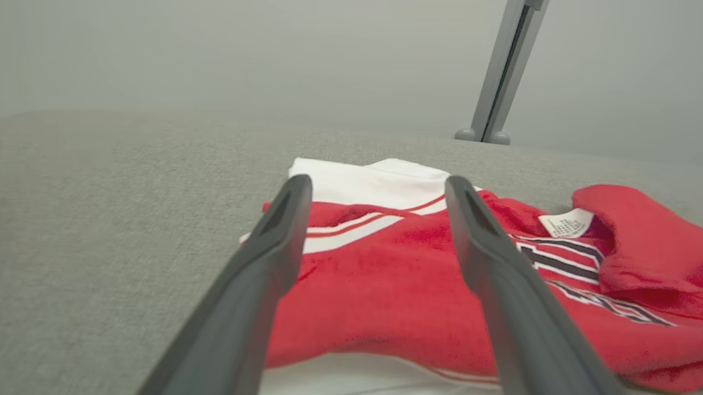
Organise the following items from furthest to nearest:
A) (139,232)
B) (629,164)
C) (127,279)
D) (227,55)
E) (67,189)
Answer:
(227,55), (629,164), (67,189), (139,232), (127,279)

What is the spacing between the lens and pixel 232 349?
6.6cm

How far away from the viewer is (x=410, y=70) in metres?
0.610

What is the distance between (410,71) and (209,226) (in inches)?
18.87

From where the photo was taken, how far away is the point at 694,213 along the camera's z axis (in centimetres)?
28.1

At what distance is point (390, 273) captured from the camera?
161mm

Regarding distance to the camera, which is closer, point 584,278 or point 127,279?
point 584,278

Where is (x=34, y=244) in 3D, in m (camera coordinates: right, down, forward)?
(-0.188, 0.028, 0.228)

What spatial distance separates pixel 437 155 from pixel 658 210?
0.175 m

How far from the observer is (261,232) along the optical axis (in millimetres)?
86

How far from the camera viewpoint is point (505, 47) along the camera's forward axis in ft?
1.873

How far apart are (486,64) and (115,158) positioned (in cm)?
55.0

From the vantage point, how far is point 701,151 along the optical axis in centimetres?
63.9

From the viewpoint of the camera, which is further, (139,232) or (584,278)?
(139,232)

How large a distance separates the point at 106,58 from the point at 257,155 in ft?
1.732

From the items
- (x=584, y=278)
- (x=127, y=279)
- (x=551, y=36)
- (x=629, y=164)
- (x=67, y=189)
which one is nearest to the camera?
(x=584, y=278)

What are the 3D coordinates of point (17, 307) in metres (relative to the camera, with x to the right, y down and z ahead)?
(-0.167, 0.055, 0.195)

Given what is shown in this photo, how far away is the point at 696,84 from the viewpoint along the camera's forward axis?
1.840ft

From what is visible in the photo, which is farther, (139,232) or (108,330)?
(139,232)

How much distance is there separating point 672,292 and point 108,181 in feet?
1.207

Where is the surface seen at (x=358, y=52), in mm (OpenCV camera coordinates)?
(12, -249, 598)

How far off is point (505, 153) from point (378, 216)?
8.26 inches

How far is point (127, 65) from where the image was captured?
65.6 centimetres
